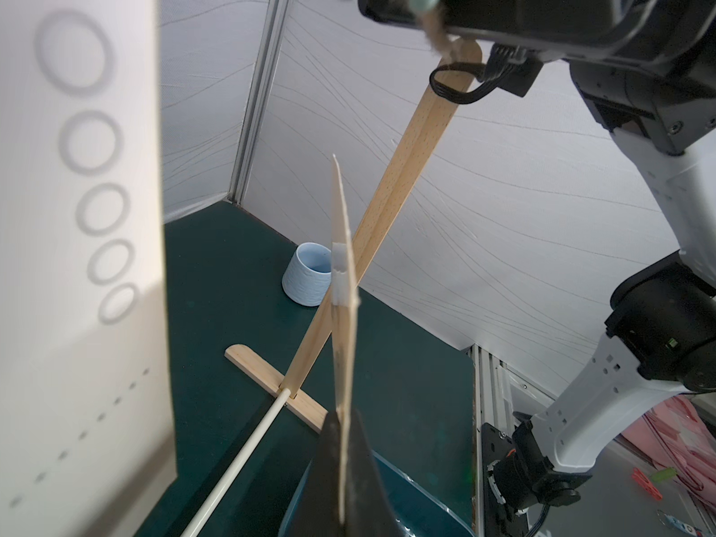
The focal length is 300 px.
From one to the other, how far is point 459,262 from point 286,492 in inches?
20.90

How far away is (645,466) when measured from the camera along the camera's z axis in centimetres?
72.3

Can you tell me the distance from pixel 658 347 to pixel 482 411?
14.37 inches

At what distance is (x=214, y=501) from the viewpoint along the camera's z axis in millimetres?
324

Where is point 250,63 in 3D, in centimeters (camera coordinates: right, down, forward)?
(-22.4, -39.9, 60.1)

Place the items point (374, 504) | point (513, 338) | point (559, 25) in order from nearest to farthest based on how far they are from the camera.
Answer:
point (374, 504) < point (559, 25) < point (513, 338)

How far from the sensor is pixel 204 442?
37.4 cm

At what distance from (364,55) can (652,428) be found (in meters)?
0.993

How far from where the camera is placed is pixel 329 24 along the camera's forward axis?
576 mm

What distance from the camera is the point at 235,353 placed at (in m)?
0.465

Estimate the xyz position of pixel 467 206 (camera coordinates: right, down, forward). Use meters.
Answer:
(0.227, -0.123, 0.641)

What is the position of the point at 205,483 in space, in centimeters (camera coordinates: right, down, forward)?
(-17.9, 23.5, 34.7)

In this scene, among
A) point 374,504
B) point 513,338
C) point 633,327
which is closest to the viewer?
point 374,504

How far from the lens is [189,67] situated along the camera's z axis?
474 millimetres

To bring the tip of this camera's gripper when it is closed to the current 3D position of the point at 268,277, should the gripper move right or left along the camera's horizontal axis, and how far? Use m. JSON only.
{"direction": "left", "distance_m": 0.185}

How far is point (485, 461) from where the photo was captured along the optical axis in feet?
1.757

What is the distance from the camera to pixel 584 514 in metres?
0.555

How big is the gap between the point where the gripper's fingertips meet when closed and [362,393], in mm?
459

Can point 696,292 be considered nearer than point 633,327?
Yes

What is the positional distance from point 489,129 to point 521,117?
52mm

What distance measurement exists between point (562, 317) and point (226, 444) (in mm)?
691

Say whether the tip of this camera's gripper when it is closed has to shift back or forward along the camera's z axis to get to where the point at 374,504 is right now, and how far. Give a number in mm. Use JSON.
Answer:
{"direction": "back", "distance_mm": 33}

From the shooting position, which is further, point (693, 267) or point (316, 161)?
point (316, 161)

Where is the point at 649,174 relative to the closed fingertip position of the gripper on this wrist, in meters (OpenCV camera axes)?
(0.224, -0.114, 0.140)

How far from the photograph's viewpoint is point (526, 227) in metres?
0.622

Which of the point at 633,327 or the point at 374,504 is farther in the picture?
the point at 633,327

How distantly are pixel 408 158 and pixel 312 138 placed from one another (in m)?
0.505
